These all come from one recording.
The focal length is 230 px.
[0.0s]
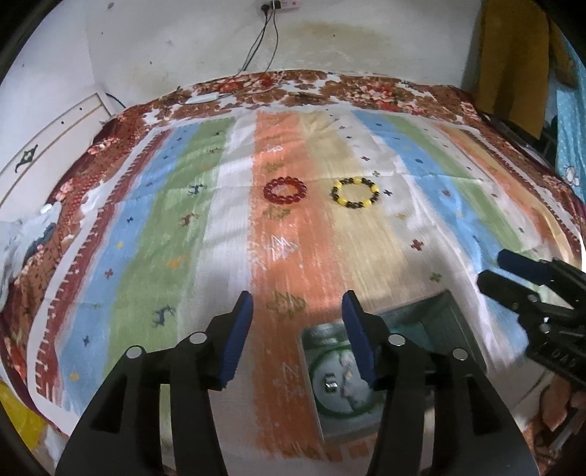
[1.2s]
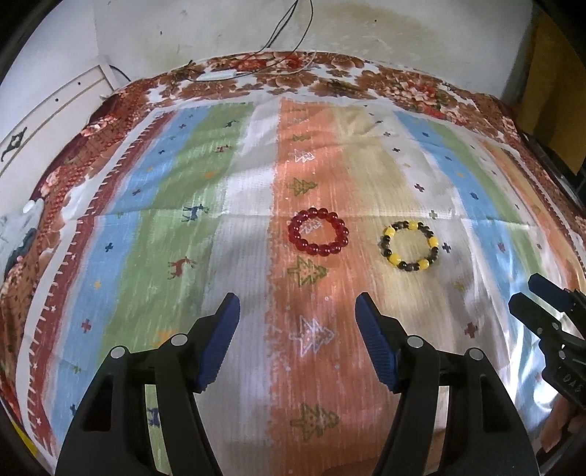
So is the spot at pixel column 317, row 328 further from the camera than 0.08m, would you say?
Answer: yes
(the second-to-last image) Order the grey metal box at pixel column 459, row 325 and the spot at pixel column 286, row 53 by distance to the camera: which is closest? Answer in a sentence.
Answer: It's the grey metal box at pixel column 459, row 325.
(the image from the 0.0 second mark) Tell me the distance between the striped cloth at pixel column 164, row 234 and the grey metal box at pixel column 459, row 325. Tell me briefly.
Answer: About 0.384m apart.
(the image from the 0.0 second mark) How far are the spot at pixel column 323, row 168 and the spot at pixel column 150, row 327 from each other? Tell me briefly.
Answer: Around 0.380m.
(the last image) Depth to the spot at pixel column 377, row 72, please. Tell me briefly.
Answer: Close to 0.632m.
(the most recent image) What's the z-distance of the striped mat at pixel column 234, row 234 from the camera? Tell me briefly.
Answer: Depth: 0.255m.
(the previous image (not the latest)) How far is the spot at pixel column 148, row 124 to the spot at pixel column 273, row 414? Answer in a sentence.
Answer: They're about 0.964m apart.
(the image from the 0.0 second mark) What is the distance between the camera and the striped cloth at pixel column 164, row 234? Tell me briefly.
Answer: Maybe 0.301m.
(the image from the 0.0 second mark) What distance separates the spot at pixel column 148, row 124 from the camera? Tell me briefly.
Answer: Close to 0.650m.
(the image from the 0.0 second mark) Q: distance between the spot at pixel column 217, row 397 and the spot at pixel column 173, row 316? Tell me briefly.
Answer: Roughly 0.101m.
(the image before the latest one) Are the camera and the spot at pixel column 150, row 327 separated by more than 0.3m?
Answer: no
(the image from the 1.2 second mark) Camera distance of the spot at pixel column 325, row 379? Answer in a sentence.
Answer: It's about 0.170m away.
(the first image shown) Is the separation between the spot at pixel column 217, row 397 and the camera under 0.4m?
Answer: yes
